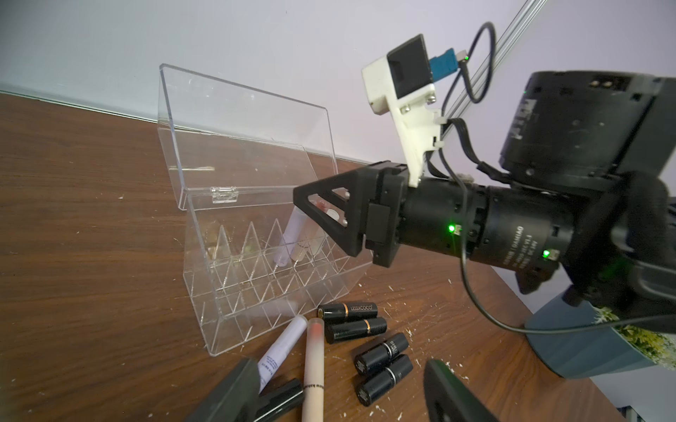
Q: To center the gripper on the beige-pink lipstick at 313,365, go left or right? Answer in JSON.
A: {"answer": "left"}
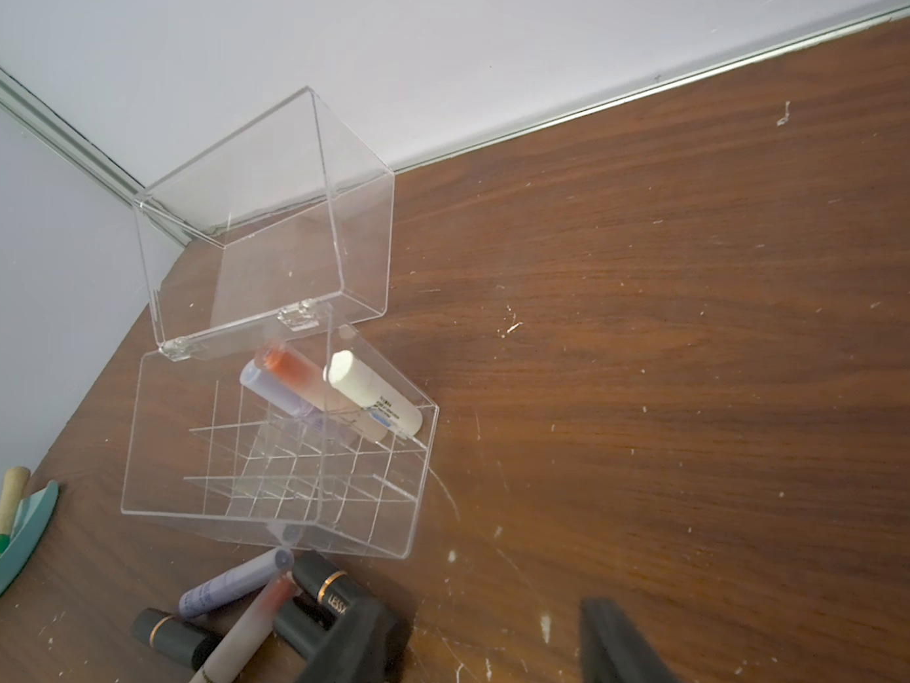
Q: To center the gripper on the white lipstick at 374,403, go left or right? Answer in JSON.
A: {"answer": "left"}
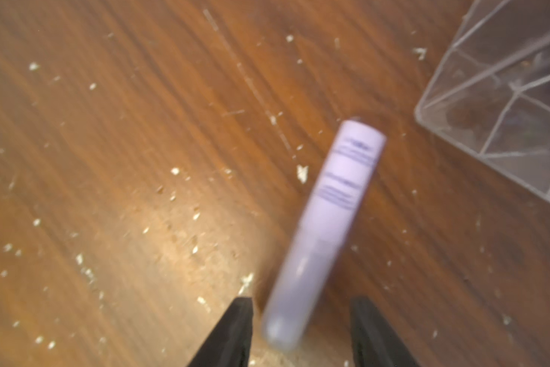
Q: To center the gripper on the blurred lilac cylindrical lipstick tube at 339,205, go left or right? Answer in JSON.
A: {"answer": "right"}
